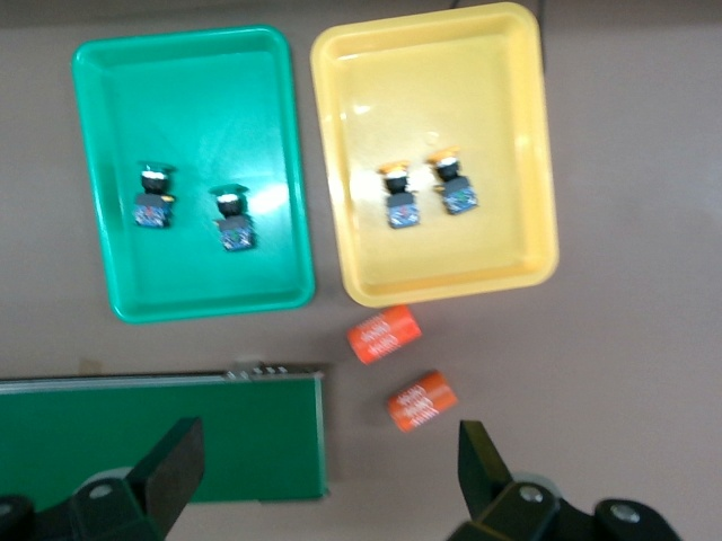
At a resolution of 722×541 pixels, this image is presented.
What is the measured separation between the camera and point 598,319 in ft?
1.876

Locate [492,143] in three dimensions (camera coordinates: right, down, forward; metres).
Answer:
(0.161, -0.161, 0.546)

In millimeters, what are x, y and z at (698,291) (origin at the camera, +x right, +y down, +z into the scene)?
(442, 25, 570)

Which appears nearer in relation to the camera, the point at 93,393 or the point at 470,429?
the point at 470,429

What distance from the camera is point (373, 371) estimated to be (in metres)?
0.576

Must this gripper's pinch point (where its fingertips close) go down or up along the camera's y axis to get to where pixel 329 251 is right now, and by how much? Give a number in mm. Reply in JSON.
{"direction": "up", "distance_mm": 86}

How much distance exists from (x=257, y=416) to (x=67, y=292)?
29.8 cm

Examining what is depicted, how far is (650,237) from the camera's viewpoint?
0.561 meters

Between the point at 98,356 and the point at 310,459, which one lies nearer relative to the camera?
the point at 310,459

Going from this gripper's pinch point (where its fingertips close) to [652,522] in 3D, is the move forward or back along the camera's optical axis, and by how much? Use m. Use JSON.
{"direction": "back", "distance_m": 0.070}

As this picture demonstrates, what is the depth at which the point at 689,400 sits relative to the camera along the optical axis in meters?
0.586

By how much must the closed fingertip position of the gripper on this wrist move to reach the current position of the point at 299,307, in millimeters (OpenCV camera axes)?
(-69, -16, 381)

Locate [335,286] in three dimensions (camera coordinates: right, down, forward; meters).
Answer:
(-0.036, 0.019, 0.563)

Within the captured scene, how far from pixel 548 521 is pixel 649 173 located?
589mm

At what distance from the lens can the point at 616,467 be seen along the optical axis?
0.594m

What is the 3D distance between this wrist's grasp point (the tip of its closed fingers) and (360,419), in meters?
0.440

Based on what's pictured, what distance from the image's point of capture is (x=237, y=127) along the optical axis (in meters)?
0.539

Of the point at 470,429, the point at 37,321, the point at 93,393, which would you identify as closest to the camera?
the point at 470,429

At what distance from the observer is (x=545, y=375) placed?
579 millimetres

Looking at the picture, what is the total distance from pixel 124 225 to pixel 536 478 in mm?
641

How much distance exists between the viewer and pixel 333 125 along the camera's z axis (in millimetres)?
525

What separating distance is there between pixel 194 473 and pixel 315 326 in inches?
16.74

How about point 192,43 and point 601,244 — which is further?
point 601,244

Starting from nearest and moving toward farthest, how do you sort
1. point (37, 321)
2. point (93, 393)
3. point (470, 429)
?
point (470, 429)
point (93, 393)
point (37, 321)

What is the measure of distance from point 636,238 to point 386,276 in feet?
1.078

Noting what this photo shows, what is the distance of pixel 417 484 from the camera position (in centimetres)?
59.3

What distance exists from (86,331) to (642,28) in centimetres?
80.0
